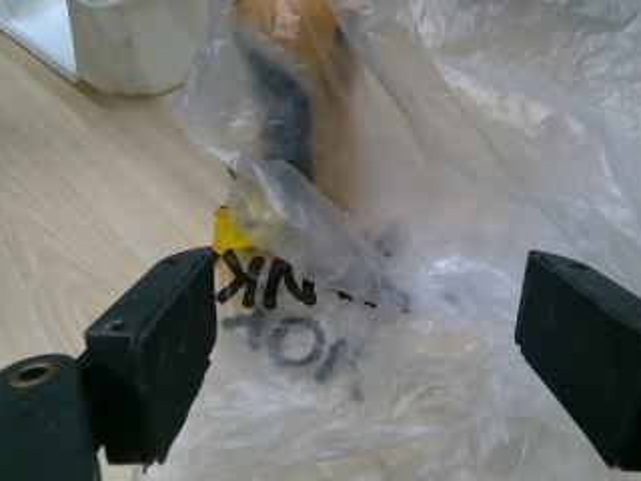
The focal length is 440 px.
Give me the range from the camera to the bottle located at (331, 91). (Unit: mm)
approximately 188 mm

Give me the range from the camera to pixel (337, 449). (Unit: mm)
approximately 168 mm

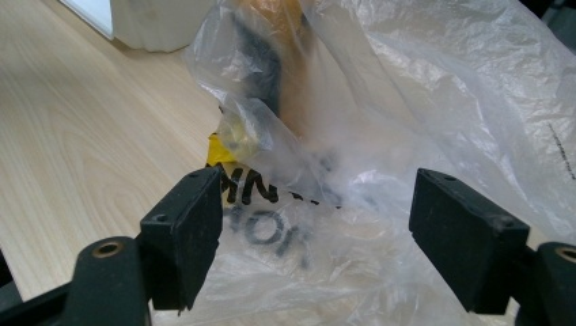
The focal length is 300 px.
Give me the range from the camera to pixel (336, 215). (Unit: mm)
approximately 205 mm

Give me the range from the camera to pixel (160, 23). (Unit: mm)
approximately 317 mm

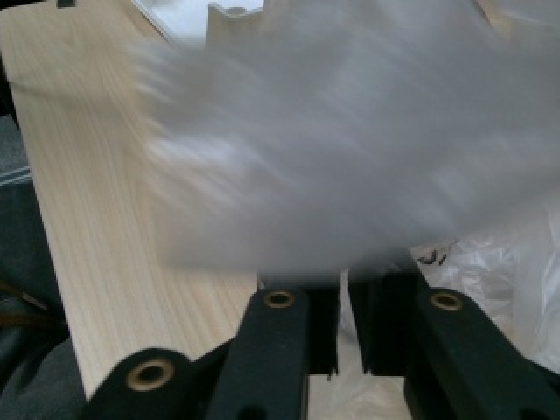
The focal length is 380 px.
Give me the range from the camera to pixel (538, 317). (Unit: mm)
approximately 200 mm

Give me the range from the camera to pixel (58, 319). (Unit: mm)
approximately 355 mm

